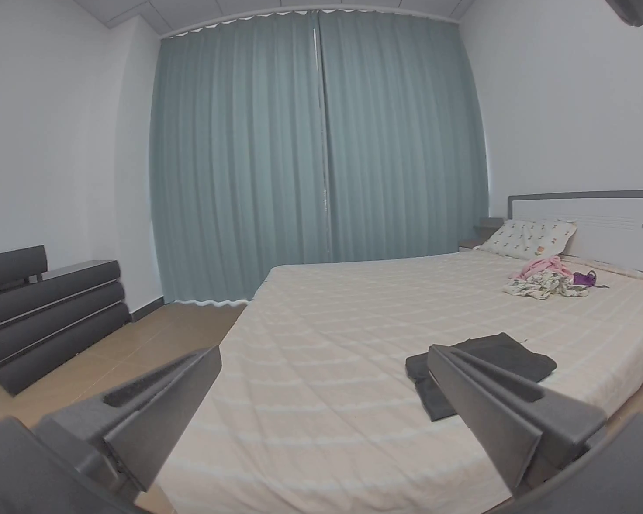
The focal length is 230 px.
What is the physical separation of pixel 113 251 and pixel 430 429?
2223 millimetres

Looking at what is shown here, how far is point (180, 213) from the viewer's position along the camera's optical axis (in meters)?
1.881

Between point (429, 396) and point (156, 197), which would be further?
point (156, 197)

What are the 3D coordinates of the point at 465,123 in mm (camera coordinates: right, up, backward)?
(1431, 1287, -1772)

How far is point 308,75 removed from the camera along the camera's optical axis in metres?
1.671

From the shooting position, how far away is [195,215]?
1894 mm

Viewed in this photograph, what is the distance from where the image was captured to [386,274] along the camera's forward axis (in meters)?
1.264

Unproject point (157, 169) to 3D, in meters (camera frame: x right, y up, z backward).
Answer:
(-1.574, 0.812, -1.779)

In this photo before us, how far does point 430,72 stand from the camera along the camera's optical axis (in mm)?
1666

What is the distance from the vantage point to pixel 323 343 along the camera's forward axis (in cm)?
62.2

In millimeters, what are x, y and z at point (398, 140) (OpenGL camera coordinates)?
(687, 1030, -1806)

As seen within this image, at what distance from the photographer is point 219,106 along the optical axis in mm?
1705

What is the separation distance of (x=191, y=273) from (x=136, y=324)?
26.88 inches

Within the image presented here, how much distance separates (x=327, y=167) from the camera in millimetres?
1839

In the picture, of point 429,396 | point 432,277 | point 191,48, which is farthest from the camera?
point 191,48

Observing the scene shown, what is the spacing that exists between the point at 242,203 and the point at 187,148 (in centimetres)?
76.5

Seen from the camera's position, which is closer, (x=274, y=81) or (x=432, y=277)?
(x=432, y=277)

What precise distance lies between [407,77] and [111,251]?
3.050 m

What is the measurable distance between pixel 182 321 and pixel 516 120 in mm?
3287

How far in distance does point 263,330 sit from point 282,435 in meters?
0.398

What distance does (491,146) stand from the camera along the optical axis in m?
1.716

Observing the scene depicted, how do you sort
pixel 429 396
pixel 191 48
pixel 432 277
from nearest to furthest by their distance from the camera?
1. pixel 429 396
2. pixel 432 277
3. pixel 191 48
